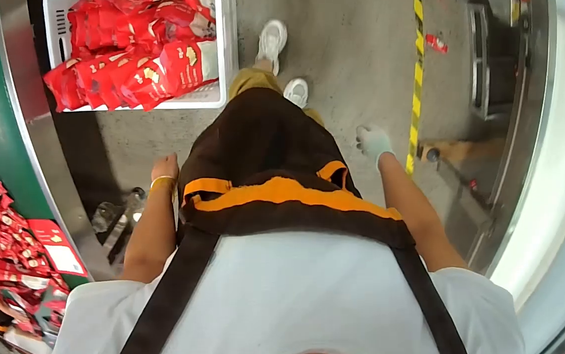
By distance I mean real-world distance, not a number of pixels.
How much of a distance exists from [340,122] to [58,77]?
3.968 feet

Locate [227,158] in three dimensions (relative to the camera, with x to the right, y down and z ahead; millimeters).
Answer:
(-97, -33, 540)

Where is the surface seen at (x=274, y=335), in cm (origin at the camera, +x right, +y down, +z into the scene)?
(-0.1, 10.7, 18.7)

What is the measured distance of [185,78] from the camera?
3.088ft

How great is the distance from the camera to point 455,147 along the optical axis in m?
1.433

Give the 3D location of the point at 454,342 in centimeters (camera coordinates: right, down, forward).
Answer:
(13.8, 12.9, 18.4)

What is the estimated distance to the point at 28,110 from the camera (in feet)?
2.337

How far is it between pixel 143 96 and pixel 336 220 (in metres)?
0.861

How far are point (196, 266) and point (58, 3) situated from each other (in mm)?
1118

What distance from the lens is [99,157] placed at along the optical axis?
1.332m

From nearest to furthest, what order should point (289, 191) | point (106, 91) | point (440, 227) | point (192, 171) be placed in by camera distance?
point (289, 191)
point (440, 227)
point (192, 171)
point (106, 91)

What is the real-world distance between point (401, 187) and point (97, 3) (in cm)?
116.6

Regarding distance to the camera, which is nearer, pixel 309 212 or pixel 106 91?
pixel 309 212

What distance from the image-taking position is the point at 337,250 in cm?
25.0

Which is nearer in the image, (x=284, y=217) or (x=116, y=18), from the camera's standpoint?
(x=284, y=217)

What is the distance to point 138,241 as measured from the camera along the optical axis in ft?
1.527

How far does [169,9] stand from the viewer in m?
0.917

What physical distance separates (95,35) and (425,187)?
179.9 cm

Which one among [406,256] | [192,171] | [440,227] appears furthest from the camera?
[192,171]

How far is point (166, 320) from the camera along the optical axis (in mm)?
192

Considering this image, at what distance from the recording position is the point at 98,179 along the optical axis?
52.45 inches

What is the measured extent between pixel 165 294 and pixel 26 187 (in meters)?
1.041
